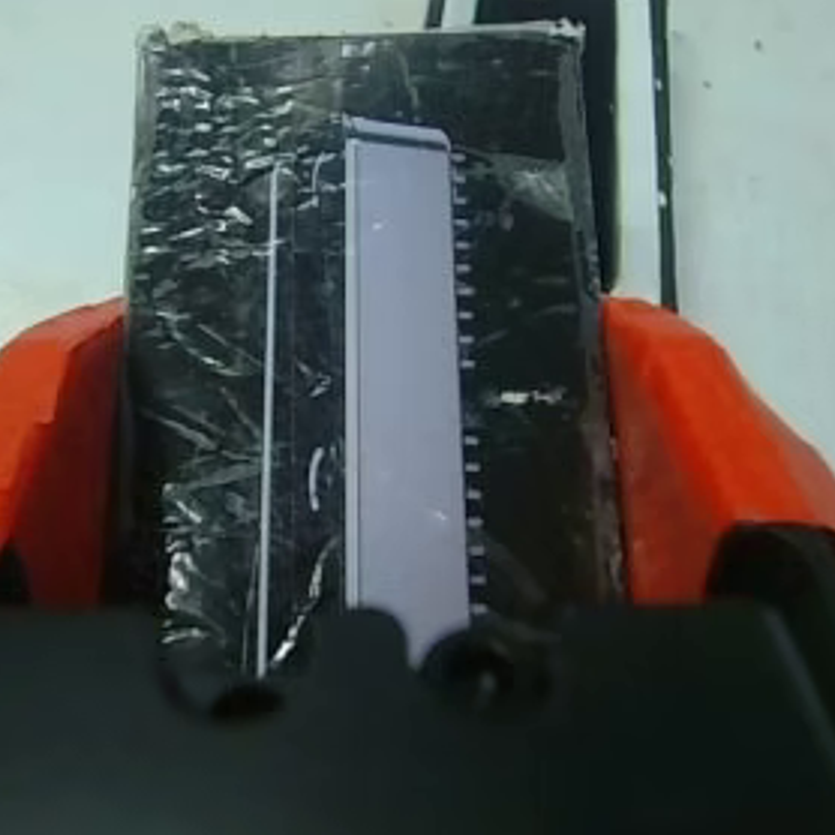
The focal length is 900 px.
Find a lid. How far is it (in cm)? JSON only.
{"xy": [355, 343], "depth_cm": 10.9}
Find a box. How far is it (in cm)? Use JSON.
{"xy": [653, 103], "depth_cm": 16.9}
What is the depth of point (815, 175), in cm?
19.2
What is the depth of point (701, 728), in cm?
5.2
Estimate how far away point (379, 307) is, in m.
0.111
